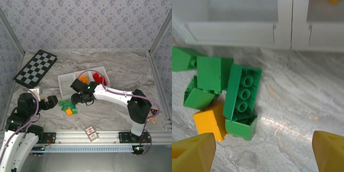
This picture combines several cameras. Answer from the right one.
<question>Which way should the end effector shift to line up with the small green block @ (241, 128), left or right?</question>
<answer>left</answer>
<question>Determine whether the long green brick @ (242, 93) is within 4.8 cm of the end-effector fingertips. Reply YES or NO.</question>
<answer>NO</answer>
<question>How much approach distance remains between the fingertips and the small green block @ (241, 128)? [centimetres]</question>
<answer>5.7</answer>
